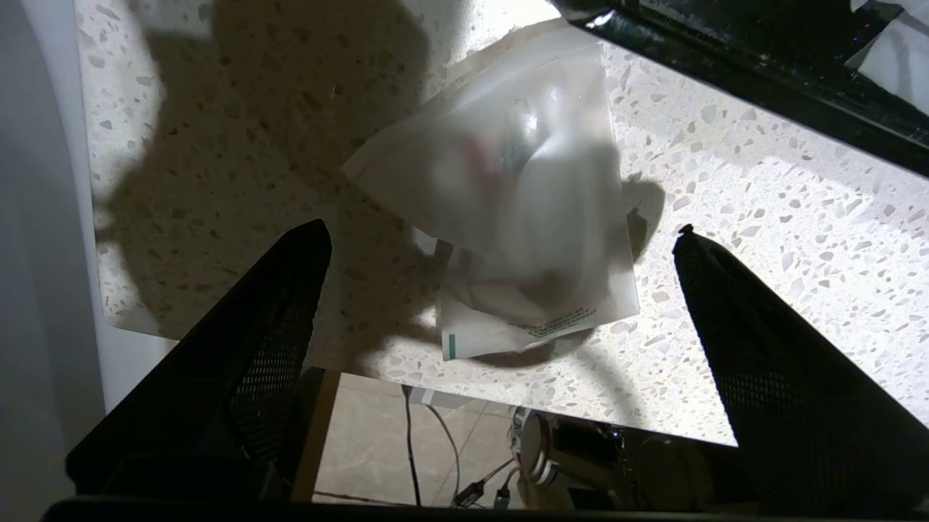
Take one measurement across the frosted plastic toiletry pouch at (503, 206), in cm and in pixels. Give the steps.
Actual size: about 8.3 cm
Edge pixels: (457, 63), (547, 341)
Size in pixels = sqrt((547 - 457)^2 + (341 - 63)^2) = 292 px
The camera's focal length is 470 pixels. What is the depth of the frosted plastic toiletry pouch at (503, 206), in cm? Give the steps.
Depth = focal length * actual size / size in pixels = 470 * 8.3 / 292 = 13.4 cm
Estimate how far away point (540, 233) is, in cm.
12.7
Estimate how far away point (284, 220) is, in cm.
13.7
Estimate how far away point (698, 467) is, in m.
0.426
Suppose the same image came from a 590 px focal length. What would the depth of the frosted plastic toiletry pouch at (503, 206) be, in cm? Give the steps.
Depth = focal length * actual size / size in pixels = 590 * 8.3 / 292 = 16.8 cm
